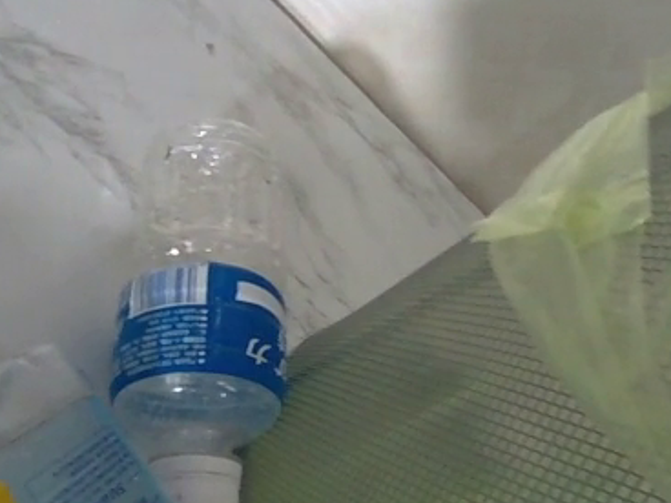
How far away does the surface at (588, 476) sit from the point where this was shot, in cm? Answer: 16.7
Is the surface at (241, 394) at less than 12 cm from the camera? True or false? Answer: false
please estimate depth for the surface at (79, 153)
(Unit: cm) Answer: 31.9
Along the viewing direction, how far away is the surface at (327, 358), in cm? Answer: 28.2
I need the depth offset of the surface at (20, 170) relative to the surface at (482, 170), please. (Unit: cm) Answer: -27.1
